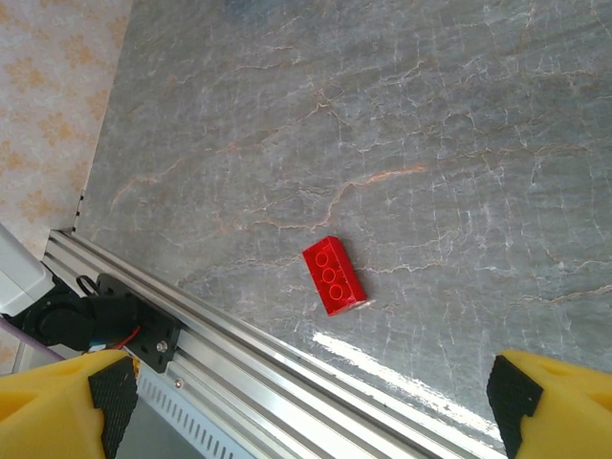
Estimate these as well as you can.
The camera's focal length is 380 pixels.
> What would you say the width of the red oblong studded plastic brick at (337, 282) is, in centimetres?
3.6 centimetres
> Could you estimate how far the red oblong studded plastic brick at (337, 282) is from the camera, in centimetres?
32.4 centimetres
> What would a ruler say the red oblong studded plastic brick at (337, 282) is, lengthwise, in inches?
2.5 inches
